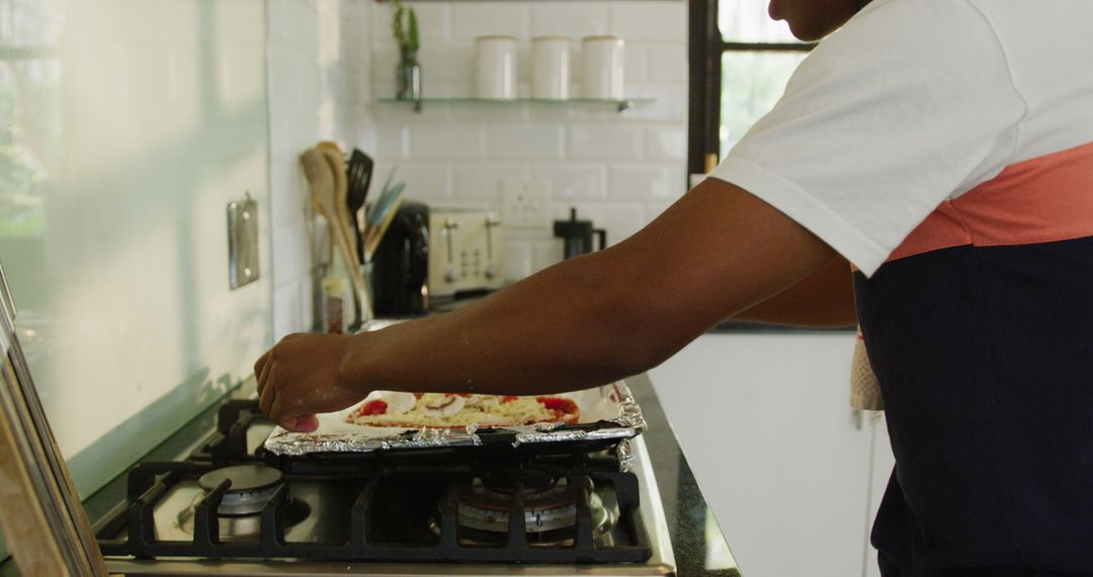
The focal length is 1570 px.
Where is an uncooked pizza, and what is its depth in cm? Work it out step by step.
Location: (460, 411)
Edge pixels: (353, 411), (578, 411)
Size in pixels = 578 − 353 = 225 px
Physical size ≈ 24.3 cm
Distance = focal length × physical size ÷ size in pixels = 1570 × 24.3 ÷ 225 = 169.6 cm
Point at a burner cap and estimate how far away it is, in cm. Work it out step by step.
Location: (242, 478)
Edge pixels: (198, 480), (281, 476)
Size in pixels = √((281 − 198)² + (480 − 476)²) = 83 px
Physical size ≈ 7.8 cm
Distance = focal length × physical size ÷ size in pixels = 1570 × 7.8 ÷ 83 = 147.5 cm
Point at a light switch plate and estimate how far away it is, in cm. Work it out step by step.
Location: (242, 243)
Edge pixels: (240, 286), (248, 193)
Size in pixels = √((248 − 240)² + (286 − 193)²) = 93 px
Physical size ≈ 11.4 cm
Distance = focal length × physical size ÷ size in pixels = 1570 × 11.4 ÷ 93 = 192.5 cm
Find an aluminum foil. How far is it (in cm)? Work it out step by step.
Location: (351, 437)
Edge pixels: (265, 443), (643, 417)
Size in pixels = √((643 − 265)² + (443 − 417)²) = 379 px
Physical size ≈ 36.3 cm
Distance = focal length × physical size ÷ size in pixels = 1570 × 36.3 ÷ 379 = 150.4 cm
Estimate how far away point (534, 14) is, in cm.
277.2
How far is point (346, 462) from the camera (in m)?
1.516
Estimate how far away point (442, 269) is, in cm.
267.7
